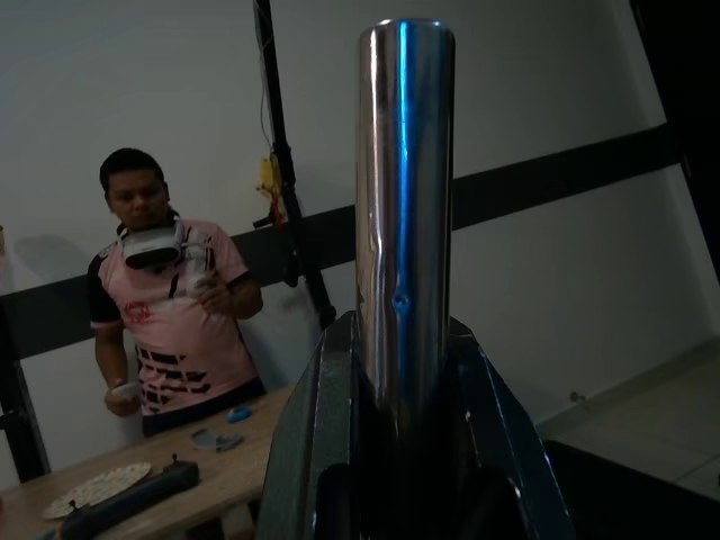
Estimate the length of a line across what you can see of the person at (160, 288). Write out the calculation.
Real size ≈ 43.0 cm
Edge pixels: (89, 299), (250, 275)
Size in the image = √((250 - 89)² + (299 - 275)²) = 163 px
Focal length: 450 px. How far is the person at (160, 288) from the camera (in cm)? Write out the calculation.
Distance from the camera = focal length · real size / size in the image = 450 · 43.0 / 163 = 118.7 cm
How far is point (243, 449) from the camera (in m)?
0.812
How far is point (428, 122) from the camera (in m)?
0.070
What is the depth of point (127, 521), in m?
0.642
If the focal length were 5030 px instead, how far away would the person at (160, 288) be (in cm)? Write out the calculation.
Distance from the camera = focal length · real size / size in the image = 5030 · 43.0 / 163 = 1326.9 cm
